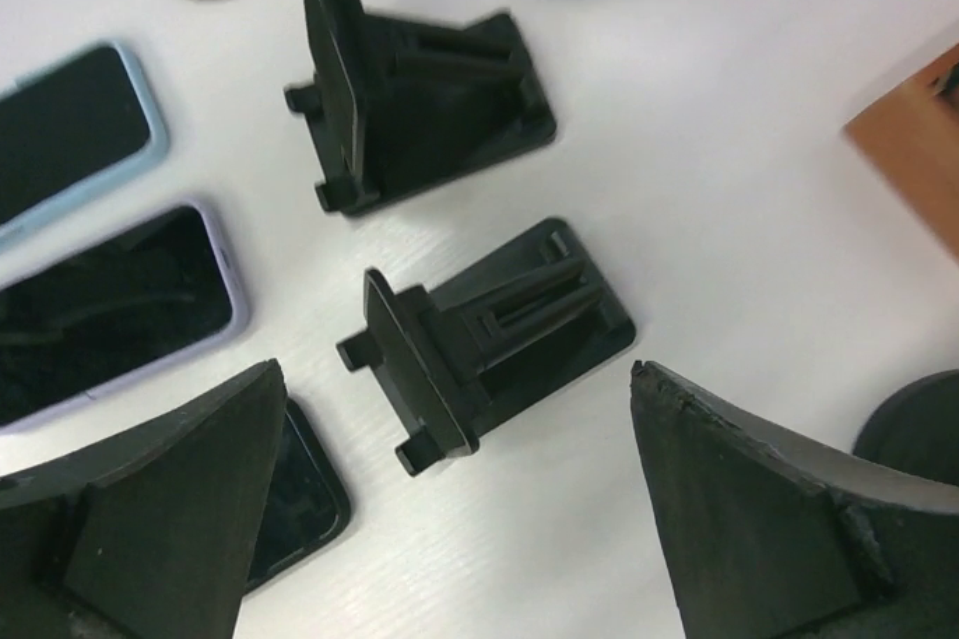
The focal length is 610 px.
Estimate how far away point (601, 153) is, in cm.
28.7
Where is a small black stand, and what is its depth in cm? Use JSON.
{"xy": [422, 104], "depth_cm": 29.1}
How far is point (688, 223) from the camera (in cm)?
27.9
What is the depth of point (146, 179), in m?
0.315
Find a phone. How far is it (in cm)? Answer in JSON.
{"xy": [63, 139], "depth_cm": 31.2}
